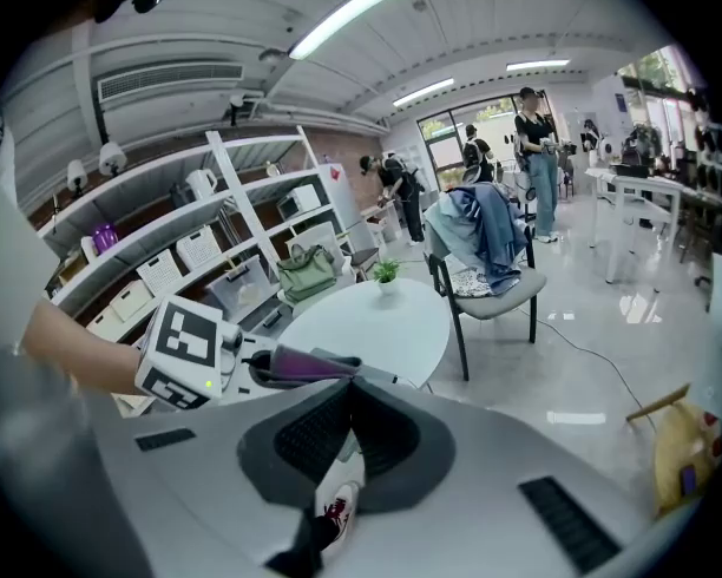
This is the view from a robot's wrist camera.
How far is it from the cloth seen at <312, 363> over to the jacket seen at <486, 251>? 34.9in
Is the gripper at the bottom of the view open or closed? The gripper appears closed, with the tips of its two dark fingers meeting.
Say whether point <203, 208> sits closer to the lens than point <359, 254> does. Yes
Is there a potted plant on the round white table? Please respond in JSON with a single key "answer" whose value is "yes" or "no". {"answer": "yes"}
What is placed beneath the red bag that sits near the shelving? The bag near the shelving is green rather than red.
